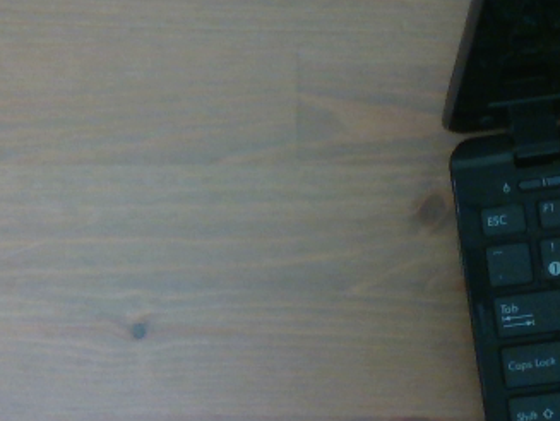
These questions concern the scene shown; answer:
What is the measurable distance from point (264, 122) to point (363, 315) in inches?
3.02

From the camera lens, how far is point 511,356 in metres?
0.331

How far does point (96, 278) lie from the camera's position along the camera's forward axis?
14.35 inches

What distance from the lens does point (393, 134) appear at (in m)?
0.367

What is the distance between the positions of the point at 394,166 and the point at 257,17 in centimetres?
7.3

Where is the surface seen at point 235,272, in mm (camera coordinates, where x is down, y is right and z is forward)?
(22, -16, 363)

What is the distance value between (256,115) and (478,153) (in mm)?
81

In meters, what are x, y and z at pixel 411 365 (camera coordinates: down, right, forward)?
(0.053, 0.045, 0.355)

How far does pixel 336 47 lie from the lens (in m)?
0.371

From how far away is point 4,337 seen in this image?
36.3 cm

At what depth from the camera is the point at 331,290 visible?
0.361 meters

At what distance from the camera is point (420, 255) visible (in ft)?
1.182

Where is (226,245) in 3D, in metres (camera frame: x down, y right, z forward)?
(0.012, -0.019, 0.364)

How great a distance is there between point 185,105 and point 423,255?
10.0cm

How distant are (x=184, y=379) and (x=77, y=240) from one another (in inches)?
2.42

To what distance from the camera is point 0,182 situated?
14.55 inches

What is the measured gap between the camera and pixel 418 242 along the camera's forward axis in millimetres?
361
